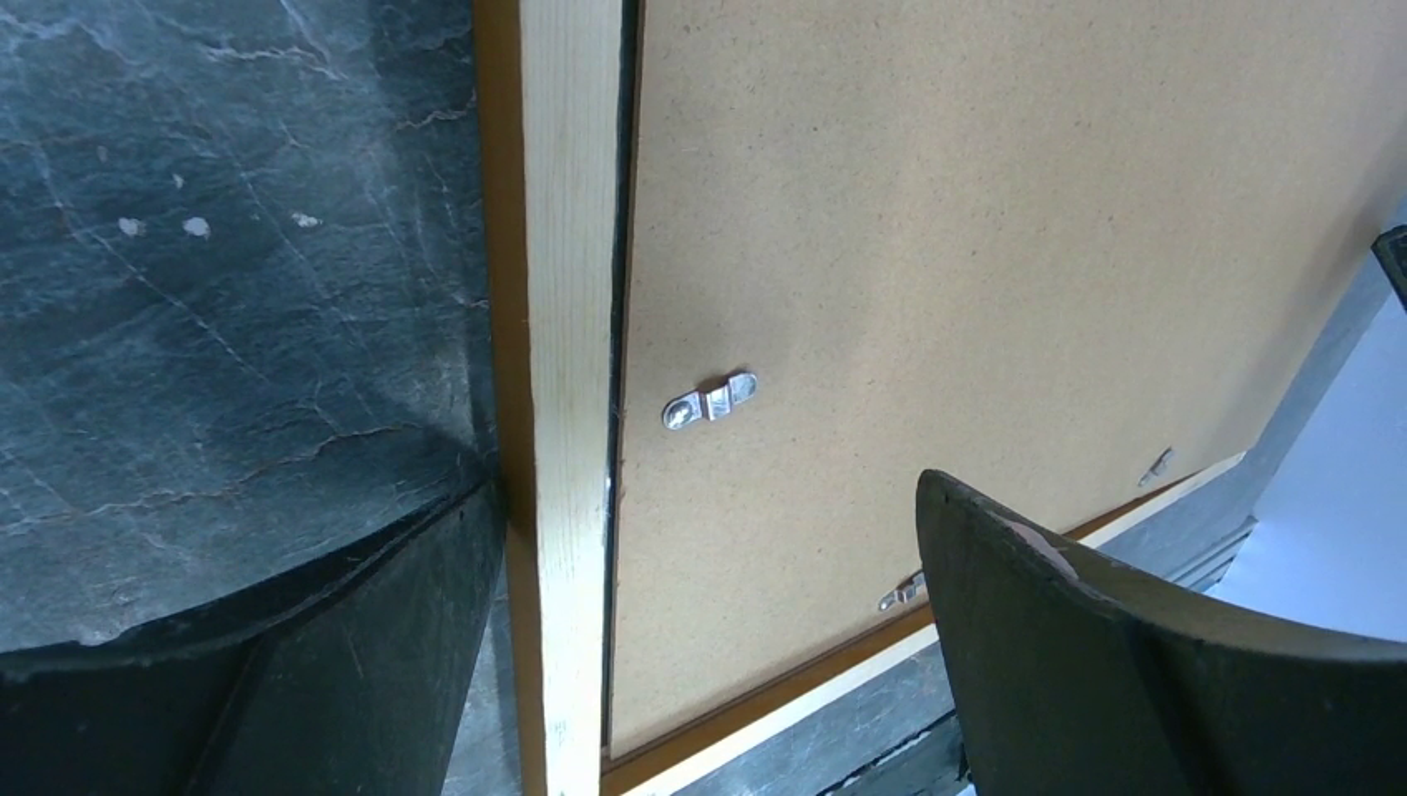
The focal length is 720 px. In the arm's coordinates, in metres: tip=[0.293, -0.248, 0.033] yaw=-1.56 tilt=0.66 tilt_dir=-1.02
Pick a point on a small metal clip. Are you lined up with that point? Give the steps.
Small metal clip: pixel (710, 405)
Where the gripper would land if it went straight down: (655, 442)
Offset right in the image ≈ 0.015 m
Offset up in the image ≈ 0.004 m
Image right, in the arm's axes = (cos(yaw), sin(yaw)) = (cos(-1.56), sin(-1.56)) = (0.011, -1.000)
Image up, in the arm's axes = (-sin(yaw), cos(yaw)) = (1.000, 0.011)
Move = offset right × image right + offset up × image up = 0.015 × (0.011, -1.000) + 0.004 × (1.000, 0.011) = (0.004, -0.015) m
Target = tip + move = (0.293, -0.248) + (0.004, -0.015) = (0.297, -0.263) m
Distance to move = √(0.004² + (-0.015)²) = 0.016 m
Lined up (within 0.02 m)? 0.016 < 0.02, so yes
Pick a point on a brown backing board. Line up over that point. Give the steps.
Brown backing board: pixel (1009, 214)
Where the gripper would land if it went straight down: (655, 442)
Offset right in the image ≈ 0.115 m
Offset up in the image ≈ 0.032 m
Image right, in the arm's axes = (cos(yaw), sin(yaw)) = (cos(-1.56), sin(-1.56)) = (0.011, -1.000)
Image up, in the arm's axes = (-sin(yaw), cos(yaw)) = (1.000, 0.011)
Move = offset right × image right + offset up × image up = 0.115 × (0.011, -1.000) + 0.032 × (1.000, 0.011) = (0.033, -0.115) m
Target = tip + move = (0.293, -0.248) + (0.033, -0.115) = (0.326, -0.363) m
Distance to move = √(0.033² + (-0.115)²) = 0.120 m
Lined up before moving (within 0.02 m)? 0.120 ≥ 0.02, so no
